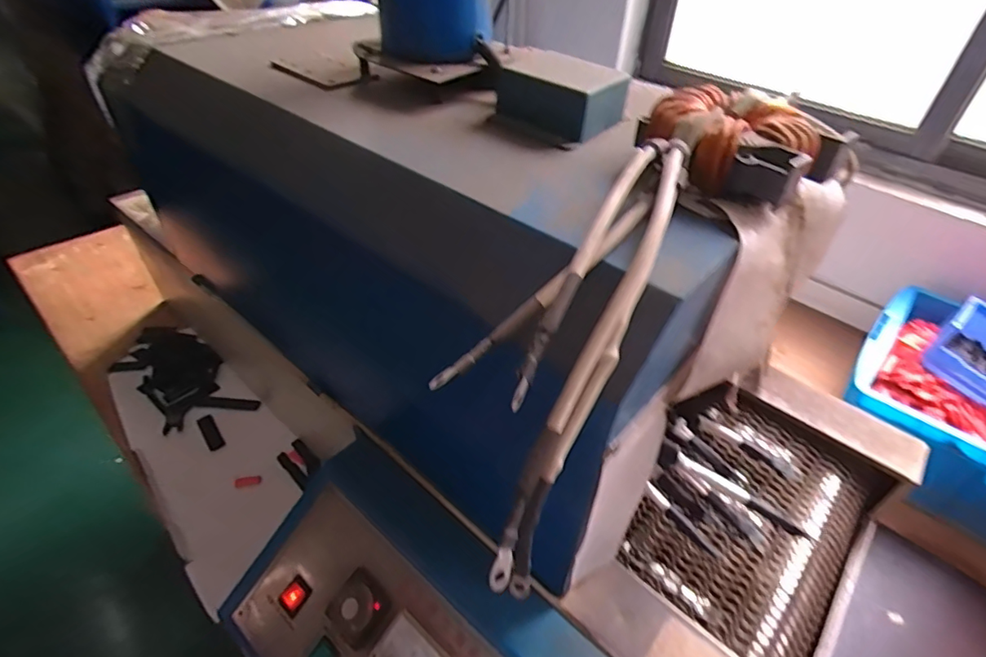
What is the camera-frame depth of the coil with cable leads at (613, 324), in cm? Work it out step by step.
Opposite edges: (853, 132), (489, 585)
True size across the line of sight ≈ 36.2 cm
Size in pixels = √((853 - 489)² + (585 - 132)²) = 581 px
Focal length ≈ 510 px
Depth = focal length · true size / size in pixels = 510 · 36.2 / 581 = 31.8 cm
